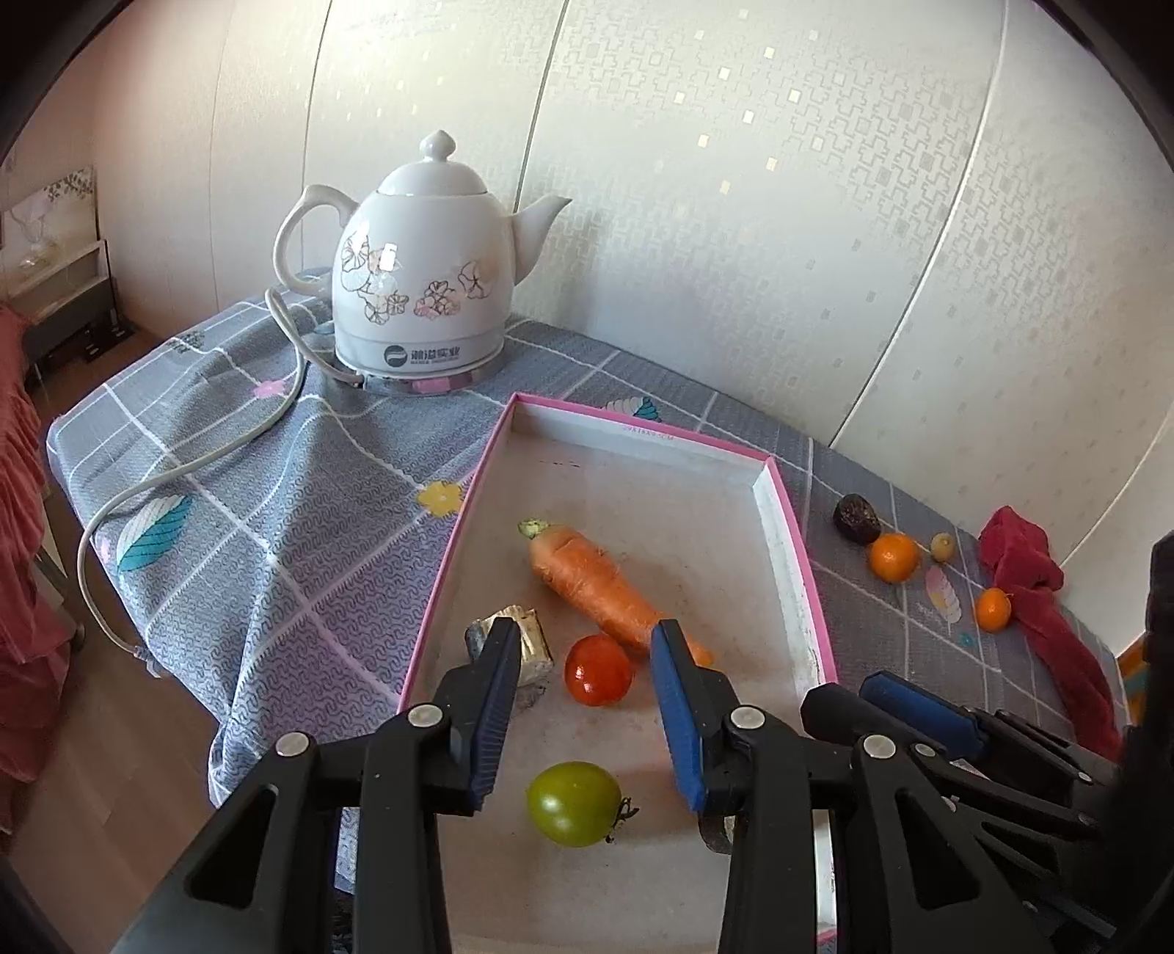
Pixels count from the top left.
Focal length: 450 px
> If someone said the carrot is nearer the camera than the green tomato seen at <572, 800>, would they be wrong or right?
wrong
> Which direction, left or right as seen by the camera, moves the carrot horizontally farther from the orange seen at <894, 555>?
left
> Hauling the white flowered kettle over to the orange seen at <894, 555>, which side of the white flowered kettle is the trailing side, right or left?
left
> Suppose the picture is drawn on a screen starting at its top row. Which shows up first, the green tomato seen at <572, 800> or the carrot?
the carrot
